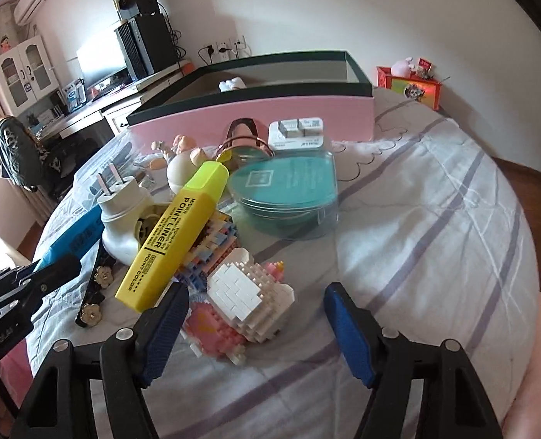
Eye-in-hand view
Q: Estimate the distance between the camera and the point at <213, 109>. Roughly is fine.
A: Approximately 22 cm.
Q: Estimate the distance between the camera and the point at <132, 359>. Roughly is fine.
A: Approximately 6 cm.
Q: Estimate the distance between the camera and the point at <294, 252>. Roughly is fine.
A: Approximately 14 cm.
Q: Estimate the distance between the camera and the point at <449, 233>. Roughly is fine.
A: Approximately 12 cm.
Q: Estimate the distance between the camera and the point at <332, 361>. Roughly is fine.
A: Approximately 9 cm.
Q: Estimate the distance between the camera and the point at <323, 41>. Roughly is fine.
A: Approximately 101 cm.
